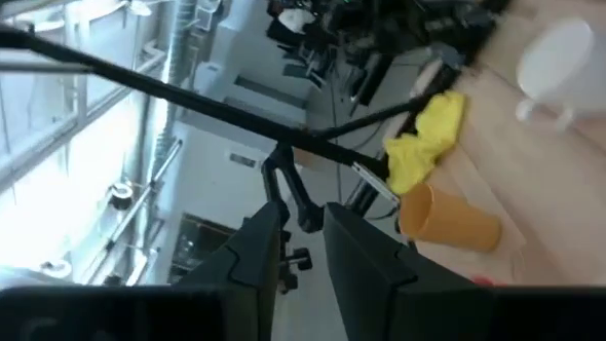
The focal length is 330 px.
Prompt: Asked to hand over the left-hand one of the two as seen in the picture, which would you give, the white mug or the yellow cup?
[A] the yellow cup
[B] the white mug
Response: A

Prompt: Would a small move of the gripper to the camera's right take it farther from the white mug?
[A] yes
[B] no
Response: B

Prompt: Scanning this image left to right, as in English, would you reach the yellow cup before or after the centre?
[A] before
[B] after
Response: B

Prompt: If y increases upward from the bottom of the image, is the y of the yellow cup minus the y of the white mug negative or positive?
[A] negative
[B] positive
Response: A

